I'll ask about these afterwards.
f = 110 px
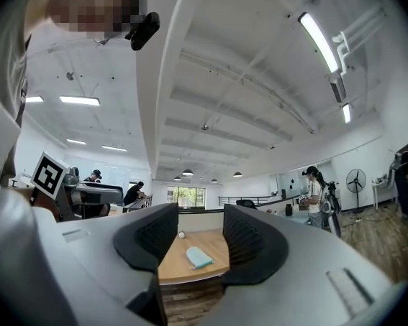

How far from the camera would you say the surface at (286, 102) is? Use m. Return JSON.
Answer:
{"answer_m": 2.29}
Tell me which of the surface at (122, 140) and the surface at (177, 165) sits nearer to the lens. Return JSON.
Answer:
{"answer": "surface at (122, 140)"}
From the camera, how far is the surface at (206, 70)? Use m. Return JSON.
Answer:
{"answer_m": 1.85}
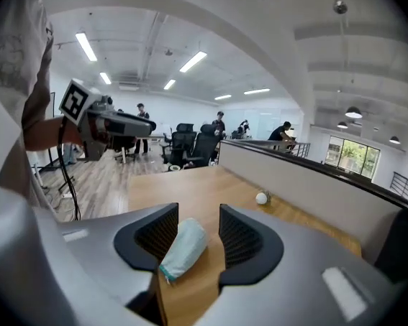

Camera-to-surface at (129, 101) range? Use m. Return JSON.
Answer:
{"answer_m": 4.35}
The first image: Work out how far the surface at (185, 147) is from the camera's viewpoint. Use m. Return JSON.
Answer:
{"answer_m": 5.31}
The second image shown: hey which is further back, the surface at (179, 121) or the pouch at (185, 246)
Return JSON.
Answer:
{"answer": "surface at (179, 121)"}
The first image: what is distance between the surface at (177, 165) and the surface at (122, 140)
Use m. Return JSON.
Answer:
{"answer_m": 3.64}
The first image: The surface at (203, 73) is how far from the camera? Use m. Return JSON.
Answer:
{"answer_m": 1.92}
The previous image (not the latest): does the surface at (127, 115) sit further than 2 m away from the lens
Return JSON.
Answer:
{"answer": true}
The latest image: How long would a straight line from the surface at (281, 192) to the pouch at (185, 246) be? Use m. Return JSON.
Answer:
{"answer_m": 0.65}
